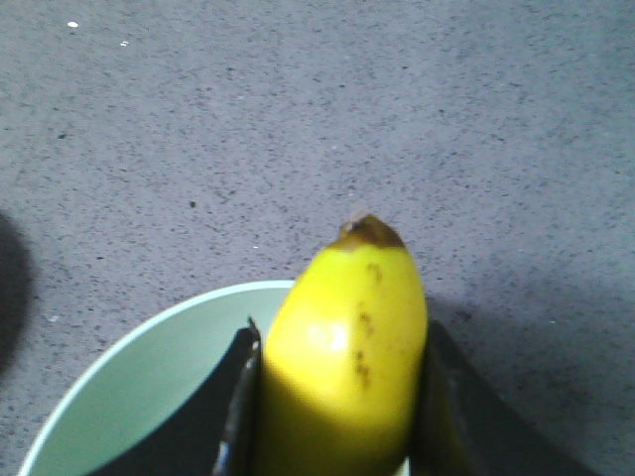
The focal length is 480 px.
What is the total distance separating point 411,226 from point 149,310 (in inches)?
6.87

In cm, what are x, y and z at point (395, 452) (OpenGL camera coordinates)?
(1.0, -3.1, -6.8)

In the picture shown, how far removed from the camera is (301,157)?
1.124 ft

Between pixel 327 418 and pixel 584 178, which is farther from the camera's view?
pixel 584 178

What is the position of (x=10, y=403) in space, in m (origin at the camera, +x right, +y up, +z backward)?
(-0.185, -0.104, -0.291)

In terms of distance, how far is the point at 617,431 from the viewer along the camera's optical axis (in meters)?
0.254

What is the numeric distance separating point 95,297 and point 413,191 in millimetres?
217

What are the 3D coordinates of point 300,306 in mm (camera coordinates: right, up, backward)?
(-4, -16, -98)

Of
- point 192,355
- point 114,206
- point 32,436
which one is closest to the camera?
point 192,355

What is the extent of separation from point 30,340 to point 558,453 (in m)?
0.323

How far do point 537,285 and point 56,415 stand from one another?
255mm

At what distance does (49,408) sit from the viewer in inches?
11.32

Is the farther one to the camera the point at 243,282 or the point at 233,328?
the point at 243,282

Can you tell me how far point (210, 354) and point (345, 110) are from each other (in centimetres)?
20.4

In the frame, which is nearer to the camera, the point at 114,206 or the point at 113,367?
the point at 113,367

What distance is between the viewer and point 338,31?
390 millimetres

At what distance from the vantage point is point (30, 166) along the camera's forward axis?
36.6cm

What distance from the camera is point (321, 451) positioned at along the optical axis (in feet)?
0.283

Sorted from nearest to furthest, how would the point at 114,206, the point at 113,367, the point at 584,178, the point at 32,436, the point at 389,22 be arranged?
the point at 113,367 < the point at 32,436 < the point at 584,178 < the point at 114,206 < the point at 389,22

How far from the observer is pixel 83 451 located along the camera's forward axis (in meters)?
0.208

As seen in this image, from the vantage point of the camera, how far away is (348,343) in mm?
90

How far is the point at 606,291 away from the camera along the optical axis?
28.4 centimetres
